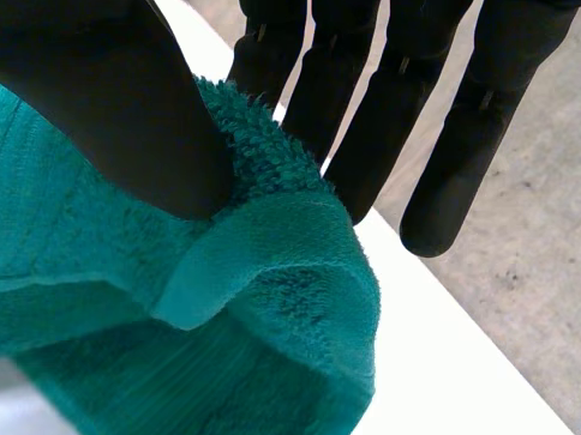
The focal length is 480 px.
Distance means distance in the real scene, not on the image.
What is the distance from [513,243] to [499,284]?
0.06 m

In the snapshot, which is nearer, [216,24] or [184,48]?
[184,48]

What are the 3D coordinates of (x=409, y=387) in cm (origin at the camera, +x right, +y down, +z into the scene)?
(10.2, 14.6, 40.0)

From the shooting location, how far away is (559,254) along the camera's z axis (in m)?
0.57

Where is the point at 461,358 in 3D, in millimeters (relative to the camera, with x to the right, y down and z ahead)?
(186, 154, 510)

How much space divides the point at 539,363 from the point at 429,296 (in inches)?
6.34

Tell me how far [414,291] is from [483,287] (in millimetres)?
114

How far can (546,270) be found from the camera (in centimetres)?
57.8

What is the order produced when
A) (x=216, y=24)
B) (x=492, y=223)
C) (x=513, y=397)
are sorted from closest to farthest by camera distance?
(x=513, y=397)
(x=492, y=223)
(x=216, y=24)

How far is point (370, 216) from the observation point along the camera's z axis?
0.67m

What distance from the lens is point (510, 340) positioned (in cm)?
60.0

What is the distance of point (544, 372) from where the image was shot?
57.8cm

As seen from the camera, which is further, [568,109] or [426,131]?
[426,131]

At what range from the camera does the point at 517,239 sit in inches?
23.50

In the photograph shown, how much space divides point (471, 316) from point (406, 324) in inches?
7.15

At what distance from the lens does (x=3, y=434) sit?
17.9 centimetres

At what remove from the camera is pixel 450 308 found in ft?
1.99

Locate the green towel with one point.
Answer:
(263, 282)
